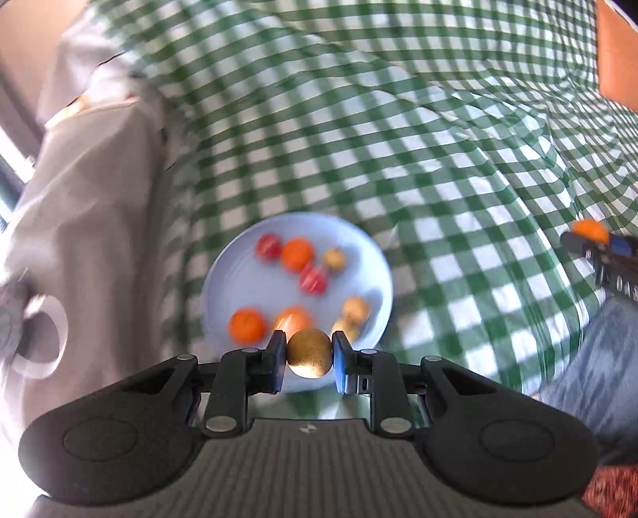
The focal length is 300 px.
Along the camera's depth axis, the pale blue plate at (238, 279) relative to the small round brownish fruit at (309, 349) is farther.
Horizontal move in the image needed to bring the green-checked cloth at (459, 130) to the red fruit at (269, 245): left.
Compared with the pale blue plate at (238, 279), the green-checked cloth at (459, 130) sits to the right in the photo.
